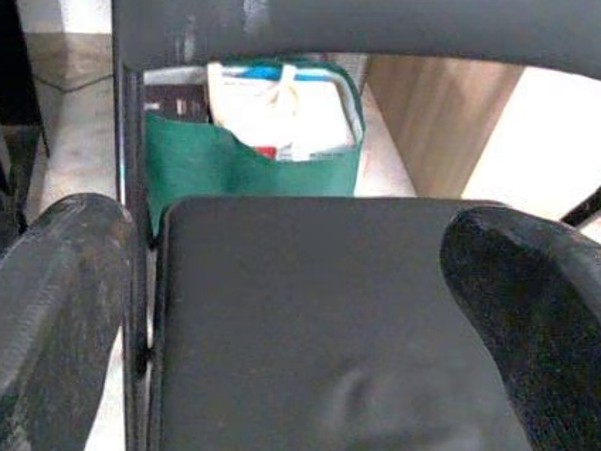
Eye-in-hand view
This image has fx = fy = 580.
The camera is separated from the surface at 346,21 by 0.408 m.
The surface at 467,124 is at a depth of 1.026 m.
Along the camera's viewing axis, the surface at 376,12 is 0.409 m out.
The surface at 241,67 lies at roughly 0.993 m from the camera.
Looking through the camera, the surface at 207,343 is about 0.466 m away.
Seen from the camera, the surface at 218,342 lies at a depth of 0.468 m.
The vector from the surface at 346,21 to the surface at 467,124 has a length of 0.673 m.
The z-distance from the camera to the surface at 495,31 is 0.433 m.
